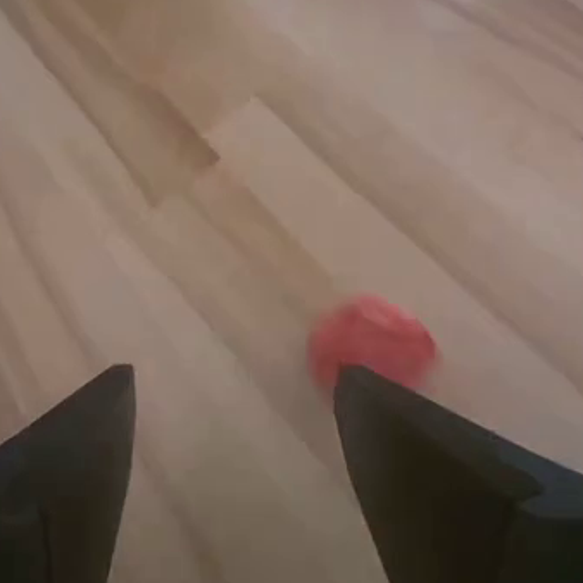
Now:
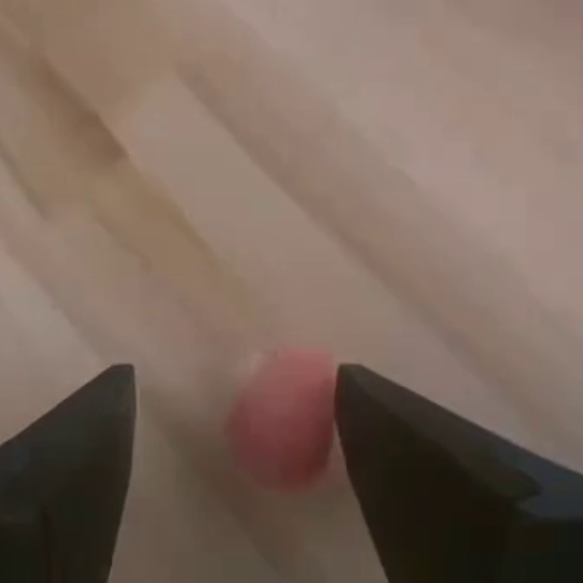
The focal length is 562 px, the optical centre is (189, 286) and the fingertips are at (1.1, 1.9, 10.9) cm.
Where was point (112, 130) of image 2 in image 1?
[209, 141]
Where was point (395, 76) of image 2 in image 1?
[443, 97]
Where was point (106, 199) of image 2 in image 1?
[204, 194]
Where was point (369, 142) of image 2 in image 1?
[421, 148]
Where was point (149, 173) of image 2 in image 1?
[239, 174]
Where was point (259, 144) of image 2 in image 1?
[328, 150]
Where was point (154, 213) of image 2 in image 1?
[242, 204]
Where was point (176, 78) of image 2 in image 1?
[260, 100]
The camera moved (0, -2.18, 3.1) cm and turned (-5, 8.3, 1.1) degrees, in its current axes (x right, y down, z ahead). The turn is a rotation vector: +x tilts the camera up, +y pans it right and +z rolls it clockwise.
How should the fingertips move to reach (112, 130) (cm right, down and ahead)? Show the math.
In image 1: (209, 141)
Lens distortion: small
Corrected for the turn = (209, 141) rotated by (5, -8.3, -1.1) degrees = (123, 87)
Shift in y = 87 - 130 = -43 px
Pixels from centre = 87 - 286 = -199 px
Depth = (focal length * move down - pixels from centre * move ahead) / shift = (562 * (-2.18) - (-199) * 3.1) / (-43) = (-1225.16 - (-616.9)) / (-43) = -608.26 / (-43) = 14.1 cm
Right of the camera = (x - centre x) * depth / focal length = (112 - 189) * 14.1 / 562 = -1.9 cm
Down from the camera = (y - centre y) * depth / focal length = (130 - 286) * 14.1 / 562 = -3.9 cm
From the fingertips = (right, down, depth) - fingertips = (-1.9, -3.9, 14.1) - (1.1, 1.9, 10.9) = (-3.0, -5.8, 3.2) cm
Would the fingertips close on that exact spot? no
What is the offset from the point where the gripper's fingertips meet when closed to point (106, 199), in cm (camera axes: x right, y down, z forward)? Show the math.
In image 1: (204, 194)
Lens distortion: small
Corrected for the turn = (204, 194) rotated by (5, -8.3, -1.1) degrees = (119, 142)
Shift in y = 142 - 199 = -57 px
Pixels from centre = 142 - 286 = -144 px
Depth = (focal length * move down - pixels from centre * move ahead) / shift = (562 * (-2.18) - (-144) * 3.1) / (-57) = (-1225.16 - (-446.4)) / (-57) = -778.76 / (-57) = 13.7 cm
Right of the camera = (x - centre x) * depth / focal length = (106 - 189) * 13.7 / 562 = -2.0 cm
Down from the camera = (y - centre y) * depth / focal length = (199 - 286) * 13.7 / 562 = -2.1 cm
From the fingertips = (right, down, depth) - fingertips = (-2.0, -2.1, 13.7) - (1.1, 1.9, 10.9) = (-3.1, -4.0, 2.8) cm
Would the fingertips close on that exact spot? no
